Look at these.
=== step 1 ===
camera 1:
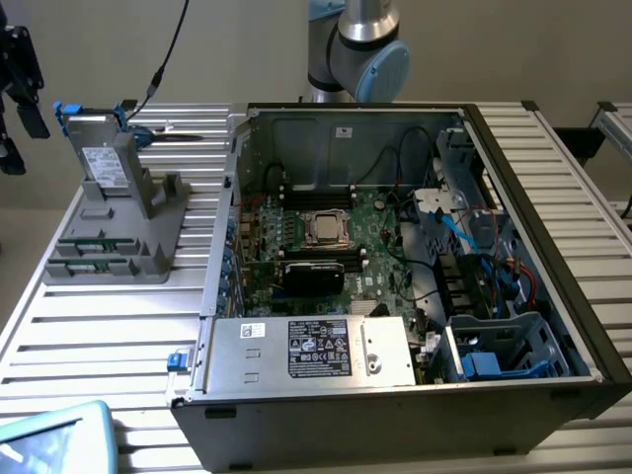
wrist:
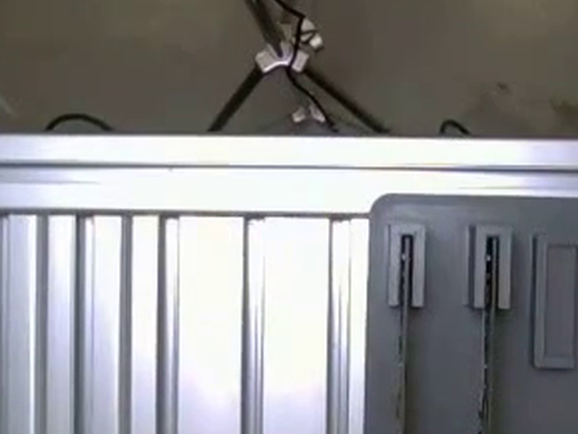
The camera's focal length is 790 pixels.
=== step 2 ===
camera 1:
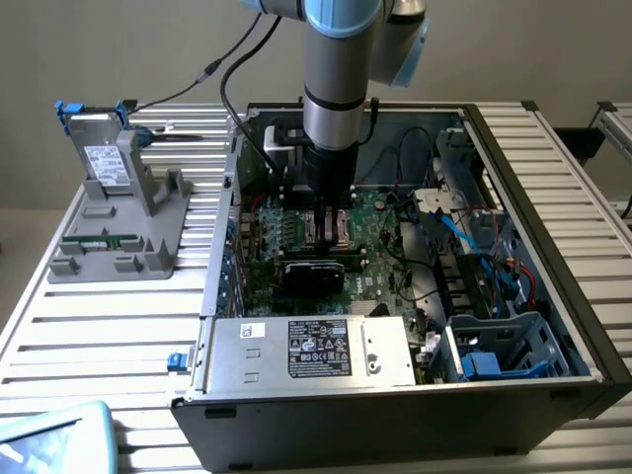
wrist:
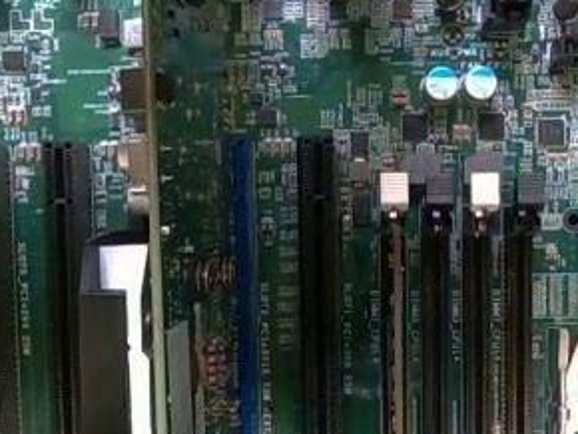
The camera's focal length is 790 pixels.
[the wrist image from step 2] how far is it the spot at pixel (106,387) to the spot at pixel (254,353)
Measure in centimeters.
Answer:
7.2
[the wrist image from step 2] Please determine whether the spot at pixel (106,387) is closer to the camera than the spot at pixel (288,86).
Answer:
yes
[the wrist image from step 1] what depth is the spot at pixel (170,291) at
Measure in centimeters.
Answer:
37.0
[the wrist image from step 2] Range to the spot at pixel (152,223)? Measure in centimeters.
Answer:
12.6
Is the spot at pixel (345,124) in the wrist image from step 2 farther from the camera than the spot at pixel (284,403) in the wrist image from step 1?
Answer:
no
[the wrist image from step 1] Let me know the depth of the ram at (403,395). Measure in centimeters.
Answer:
33.3
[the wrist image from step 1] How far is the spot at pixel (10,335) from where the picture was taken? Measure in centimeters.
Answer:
37.3
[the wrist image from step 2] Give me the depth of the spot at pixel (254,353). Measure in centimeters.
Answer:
19.7
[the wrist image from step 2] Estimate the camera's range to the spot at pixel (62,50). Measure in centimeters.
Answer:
20.4
